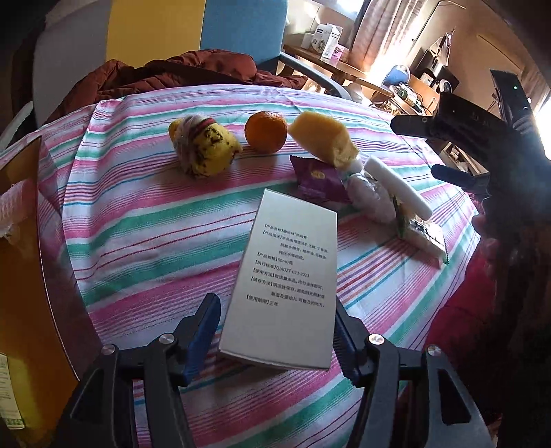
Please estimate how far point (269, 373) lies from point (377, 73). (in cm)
178.0 centimetres
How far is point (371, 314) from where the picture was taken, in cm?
15.8 centimetres
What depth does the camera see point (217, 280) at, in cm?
14.1 centimetres
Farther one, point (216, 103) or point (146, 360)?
Point (216, 103)
